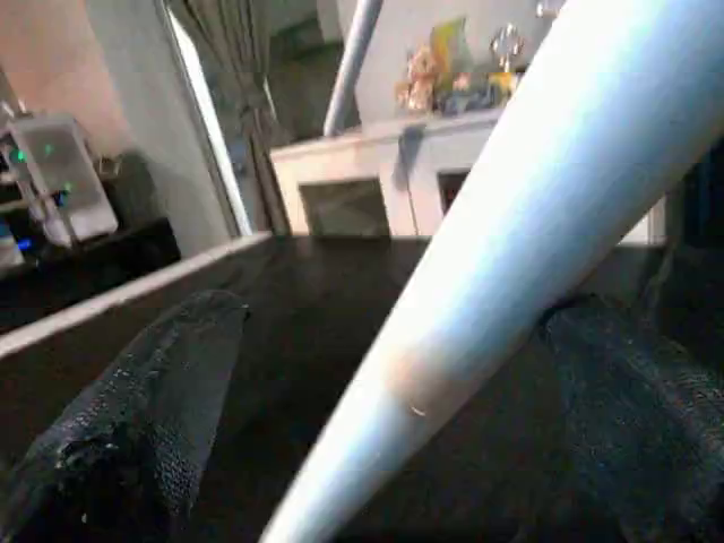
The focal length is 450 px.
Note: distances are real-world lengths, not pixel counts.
**I'd like to know the distance between the spot at (657, 317) and the spot at (372, 321).**
280 mm

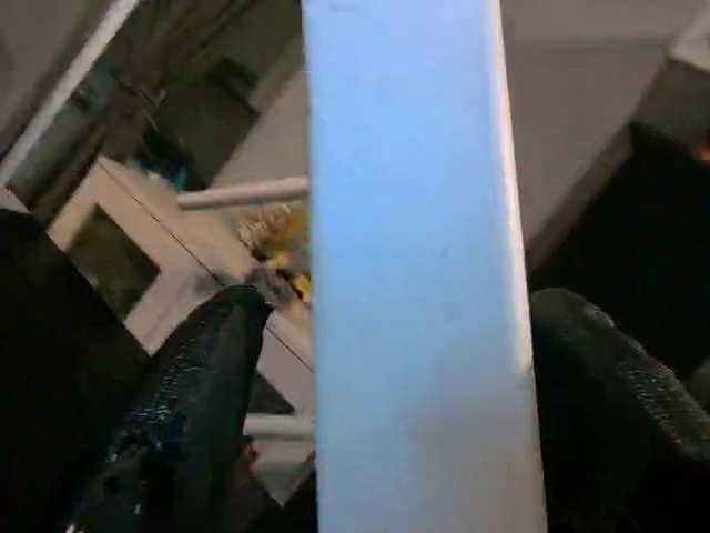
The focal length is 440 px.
**I'd like to know the distance between the spot at (364, 445) and the spot at (407, 401).**
10 mm

